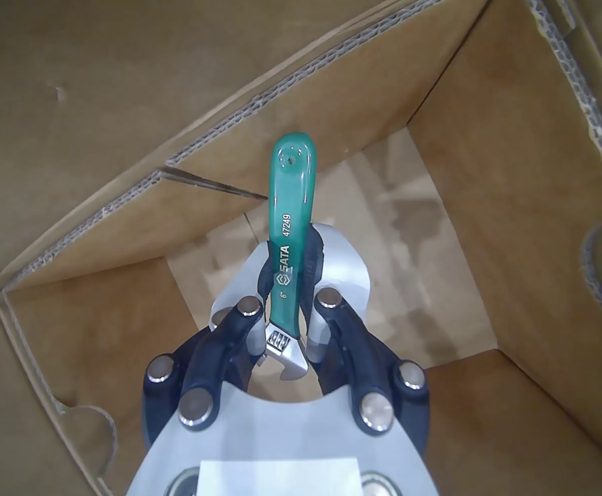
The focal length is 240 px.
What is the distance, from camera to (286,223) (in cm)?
16.7

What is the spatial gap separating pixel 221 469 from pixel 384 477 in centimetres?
4.8

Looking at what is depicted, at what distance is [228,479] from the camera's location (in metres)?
0.064

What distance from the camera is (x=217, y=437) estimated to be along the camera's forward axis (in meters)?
0.073

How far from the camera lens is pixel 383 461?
0.071 m

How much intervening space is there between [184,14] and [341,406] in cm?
37.8

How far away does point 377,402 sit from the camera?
7.9cm

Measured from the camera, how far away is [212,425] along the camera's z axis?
7.5 cm

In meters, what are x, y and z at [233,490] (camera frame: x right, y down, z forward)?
(-0.019, 0.068, 0.063)

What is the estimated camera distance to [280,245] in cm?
17.3

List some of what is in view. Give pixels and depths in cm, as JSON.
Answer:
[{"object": "green wrench", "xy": [288, 215], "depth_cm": 16.4}]

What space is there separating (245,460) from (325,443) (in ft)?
0.082

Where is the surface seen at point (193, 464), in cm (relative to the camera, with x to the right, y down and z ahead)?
(-3.3, 6.6, 6.8)

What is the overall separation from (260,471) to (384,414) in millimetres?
42

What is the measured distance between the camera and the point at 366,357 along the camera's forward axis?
9.5 cm
